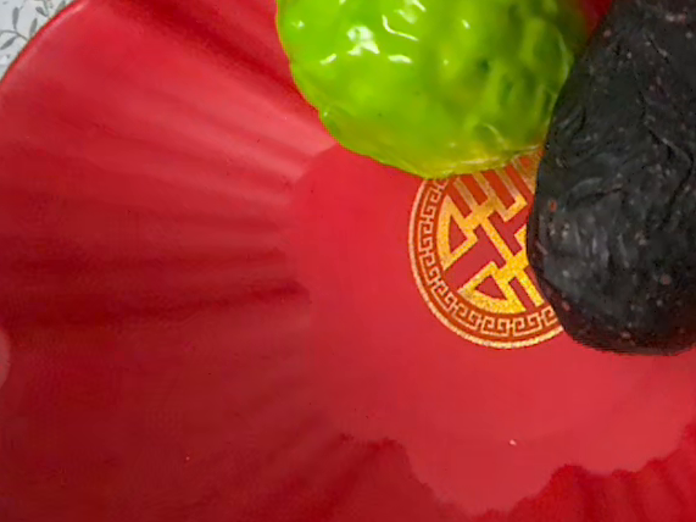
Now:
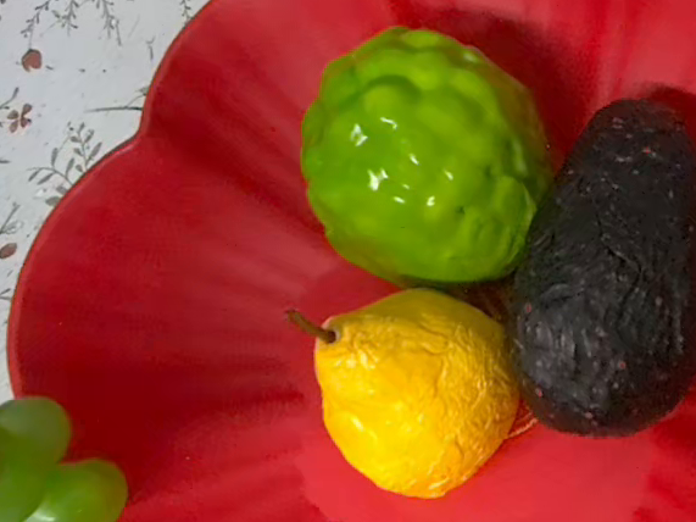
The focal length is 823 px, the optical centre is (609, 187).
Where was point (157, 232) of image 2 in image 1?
[124, 107]
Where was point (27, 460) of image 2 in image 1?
moved
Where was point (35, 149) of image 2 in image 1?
out of view
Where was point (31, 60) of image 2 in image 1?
out of view
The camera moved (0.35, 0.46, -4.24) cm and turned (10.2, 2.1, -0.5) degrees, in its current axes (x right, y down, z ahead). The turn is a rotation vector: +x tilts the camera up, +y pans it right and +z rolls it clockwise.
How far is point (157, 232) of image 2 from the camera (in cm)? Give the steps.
In image 1: (124, 107)
Lens distortion: small
Corrected for the turn = (124, 107) rotated by (-10.2, -2.1, 0.5) degrees = (83, 249)
Parallax in x = 83 − 157 = -74 px
Pixels from centre = 83 − 609 = -526 px
Depth = (focal length × move right − pixels from centre × move ahead) ÷ parallax = (823 × 0.35 − (-526) × (-4.24)) ÷ (-74) = (288.05 − 2230.24) ÷ (-74) = -1942.19 ÷ (-74) = 26.2 cm
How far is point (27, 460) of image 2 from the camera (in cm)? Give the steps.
In image 1: it moved, so can't triangulate
Depth by eye ≈ 17.2 cm
